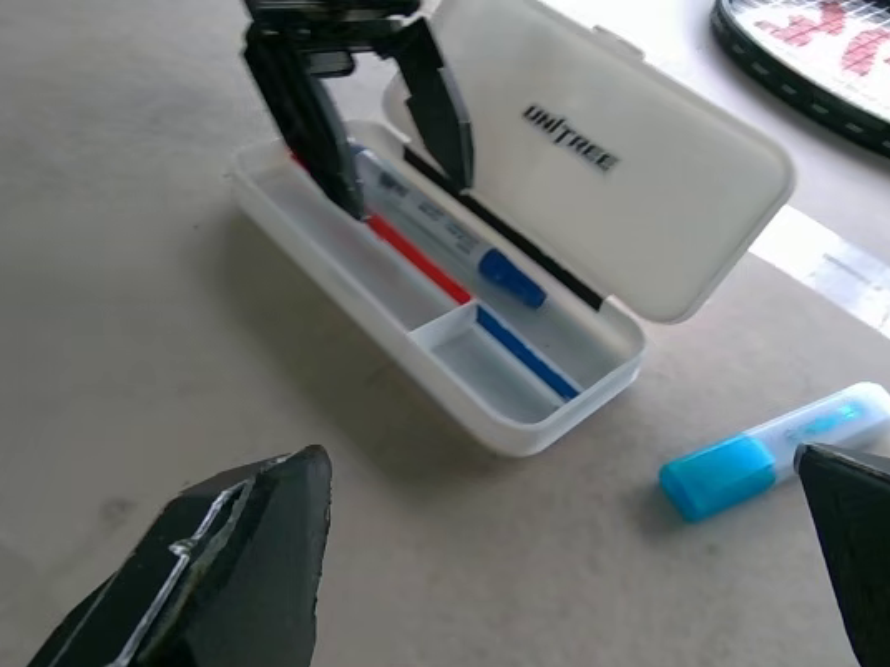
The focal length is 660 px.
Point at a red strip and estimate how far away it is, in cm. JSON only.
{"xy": [376, 223], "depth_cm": 30.1}
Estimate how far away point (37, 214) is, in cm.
27.6
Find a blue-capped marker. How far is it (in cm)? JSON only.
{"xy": [713, 480], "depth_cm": 23.5}
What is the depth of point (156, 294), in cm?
26.1
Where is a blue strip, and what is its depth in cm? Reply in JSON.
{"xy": [487, 319], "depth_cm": 27.2}
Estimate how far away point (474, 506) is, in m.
0.22
